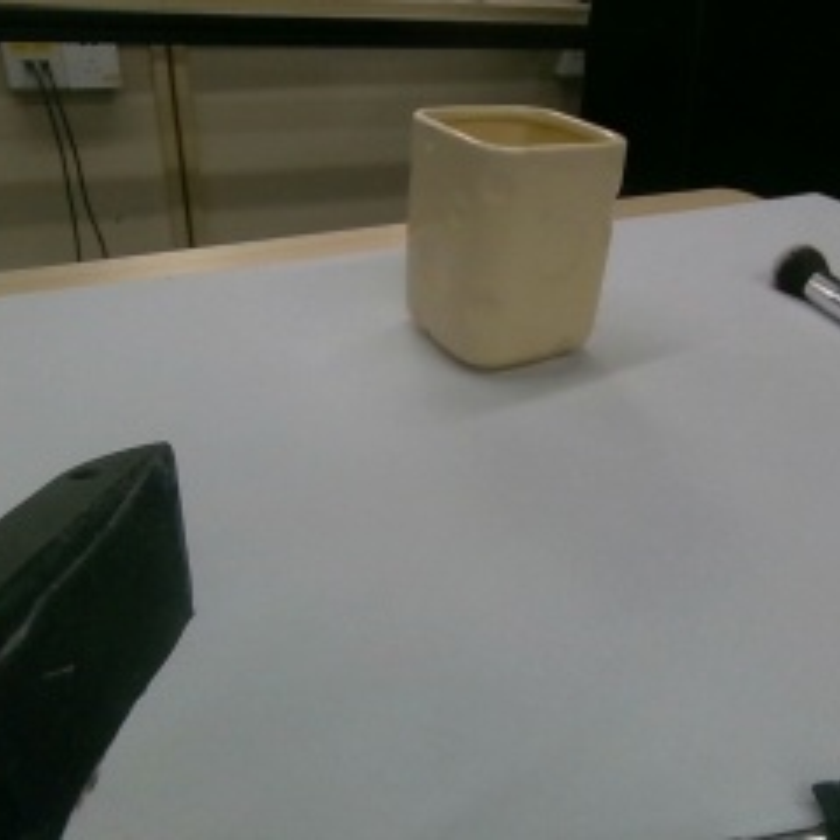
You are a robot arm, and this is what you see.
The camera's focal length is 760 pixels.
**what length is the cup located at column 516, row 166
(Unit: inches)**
5.4 inches

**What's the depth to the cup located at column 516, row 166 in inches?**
12.4 inches

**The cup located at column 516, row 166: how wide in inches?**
3.8 inches

